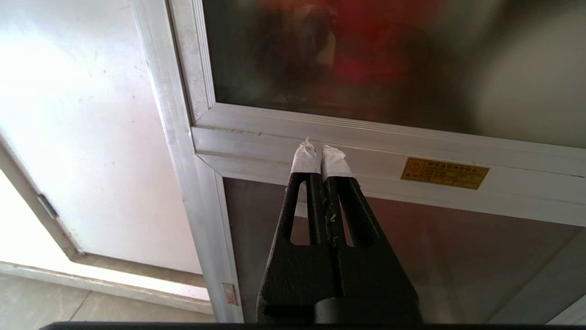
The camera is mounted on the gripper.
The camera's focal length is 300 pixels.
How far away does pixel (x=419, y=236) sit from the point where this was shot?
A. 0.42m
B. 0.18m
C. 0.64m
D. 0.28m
A
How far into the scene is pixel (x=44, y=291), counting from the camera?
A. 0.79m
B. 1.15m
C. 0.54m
B
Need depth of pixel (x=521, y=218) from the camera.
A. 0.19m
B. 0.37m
B
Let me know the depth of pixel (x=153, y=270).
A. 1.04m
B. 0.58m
A
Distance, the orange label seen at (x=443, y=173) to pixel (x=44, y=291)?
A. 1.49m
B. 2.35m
A
